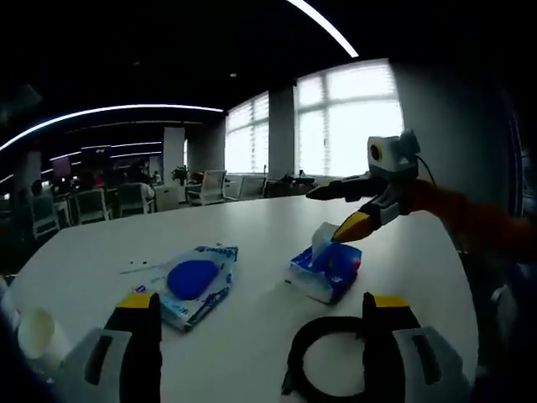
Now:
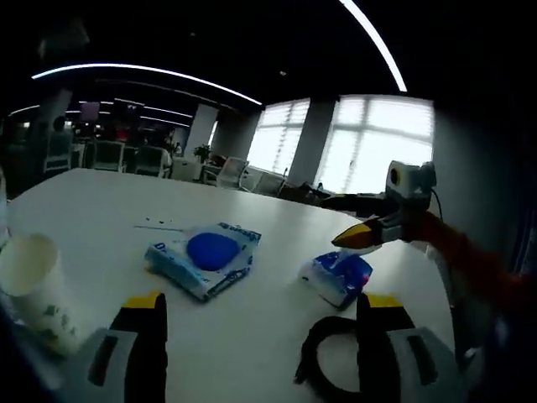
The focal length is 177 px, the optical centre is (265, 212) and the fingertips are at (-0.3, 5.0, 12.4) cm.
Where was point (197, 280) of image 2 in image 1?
[174, 314]
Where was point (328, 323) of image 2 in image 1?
[316, 326]
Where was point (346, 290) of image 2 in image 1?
[331, 284]
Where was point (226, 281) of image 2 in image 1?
[205, 307]
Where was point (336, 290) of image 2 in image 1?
[321, 286]
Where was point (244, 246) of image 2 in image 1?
[223, 264]
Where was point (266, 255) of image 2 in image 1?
[248, 266]
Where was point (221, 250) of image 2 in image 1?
[199, 275]
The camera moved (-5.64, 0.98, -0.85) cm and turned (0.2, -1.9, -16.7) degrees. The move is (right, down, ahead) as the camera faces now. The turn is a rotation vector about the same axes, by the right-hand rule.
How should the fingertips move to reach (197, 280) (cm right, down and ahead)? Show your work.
Match in image 1: (174, 314)
Lens distortion: too large to triangulate
Estimated depth: about 18.9 cm
Right of the camera: about -8.1 cm
Down from the camera: about 8.1 cm
Offset = (right, down, depth) - fingertips = (-8.1, 8.1, 18.9) - (-0.3, 5.0, 12.4) = (-7.8, 3.1, 6.5) cm
Would the fingertips close on that exact spot? no
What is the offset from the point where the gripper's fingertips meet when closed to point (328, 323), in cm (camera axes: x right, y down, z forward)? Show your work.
Match in image 1: (316, 326)
Lens distortion: too large to triangulate
Estimated depth: about 18.2 cm
Right of the camera: about 8.0 cm
Down from the camera: about 14.0 cm
Offset = (right, down, depth) - fingertips = (8.0, 14.0, 18.2) - (-0.3, 5.0, 12.4) = (8.3, 9.0, 5.8) cm
Would the fingertips close on that exact spot? no
